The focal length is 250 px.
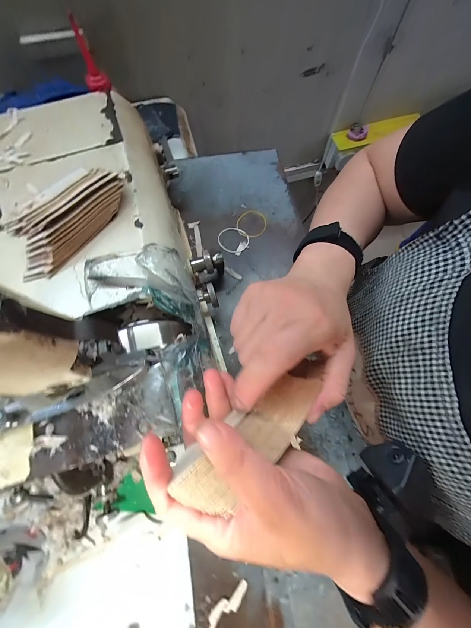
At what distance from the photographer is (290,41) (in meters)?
0.488

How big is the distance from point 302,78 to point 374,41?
0.546 ft

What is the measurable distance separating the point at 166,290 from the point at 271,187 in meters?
0.329

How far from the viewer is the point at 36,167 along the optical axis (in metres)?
0.303

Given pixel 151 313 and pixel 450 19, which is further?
pixel 450 19

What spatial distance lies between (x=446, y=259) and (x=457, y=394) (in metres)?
0.097

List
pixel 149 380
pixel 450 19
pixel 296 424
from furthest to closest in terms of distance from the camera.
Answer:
pixel 450 19
pixel 149 380
pixel 296 424

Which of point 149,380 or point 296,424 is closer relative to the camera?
point 296,424

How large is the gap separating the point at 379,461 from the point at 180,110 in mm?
673

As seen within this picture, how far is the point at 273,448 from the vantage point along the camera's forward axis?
0.491 feet

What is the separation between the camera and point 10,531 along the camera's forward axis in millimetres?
292

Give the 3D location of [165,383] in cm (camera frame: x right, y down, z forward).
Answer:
(-6.2, 6.2, 22.1)

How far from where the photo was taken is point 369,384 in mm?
235

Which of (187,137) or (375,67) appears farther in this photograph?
(375,67)

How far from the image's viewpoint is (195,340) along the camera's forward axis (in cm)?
24.9

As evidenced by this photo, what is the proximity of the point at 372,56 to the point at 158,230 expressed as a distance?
0.688m

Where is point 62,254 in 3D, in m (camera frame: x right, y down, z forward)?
(-0.175, -0.061, 0.253)

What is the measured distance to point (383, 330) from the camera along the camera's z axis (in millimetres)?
222

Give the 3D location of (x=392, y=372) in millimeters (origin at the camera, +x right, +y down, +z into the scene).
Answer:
(132, 49, 210)

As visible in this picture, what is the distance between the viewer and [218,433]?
13.7 centimetres

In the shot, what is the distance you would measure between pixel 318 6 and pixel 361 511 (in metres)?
0.702

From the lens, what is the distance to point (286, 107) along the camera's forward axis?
24.71 inches

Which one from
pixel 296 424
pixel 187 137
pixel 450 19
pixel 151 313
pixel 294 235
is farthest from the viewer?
pixel 450 19
